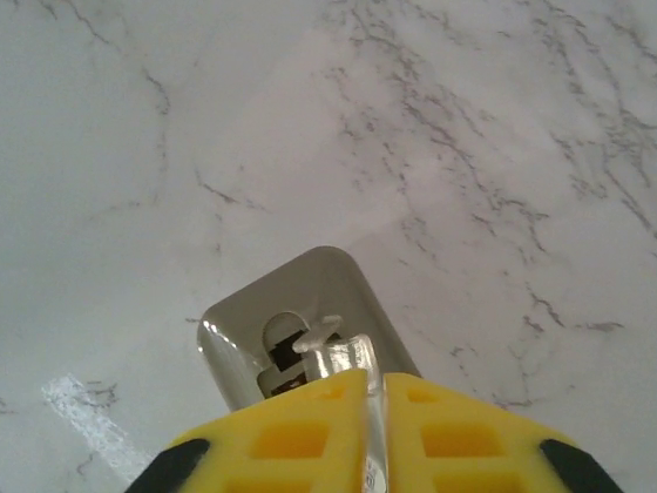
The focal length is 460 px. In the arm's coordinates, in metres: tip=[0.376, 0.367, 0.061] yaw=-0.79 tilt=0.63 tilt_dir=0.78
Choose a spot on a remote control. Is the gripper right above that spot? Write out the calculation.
Remote control: pixel (292, 311)
Where the gripper would land: (377, 365)
Error right in the picture: about -0.022 m
Error up in the picture: about 0.016 m
Picture right, in the arm's axes = (cos(yaw), sin(yaw)) = (cos(-0.79), sin(-0.79)) = (0.704, -0.710)
Picture up, in the arm's axes = (-sin(yaw), cos(yaw)) = (0.710, 0.704)
Move = error right * picture right + error up * picture up = -0.022 * (0.704, -0.710) + 0.016 * (0.710, 0.704) = (-0.004, 0.027) m
New position = tip + move = (0.376, 0.367) + (-0.004, 0.027) = (0.372, 0.394) m
Length of the move = sqrt((-0.004)^2 + 0.027^2) = 0.027 m
Lined up (within 0.02 m)? 0.027 >= 0.02, so no
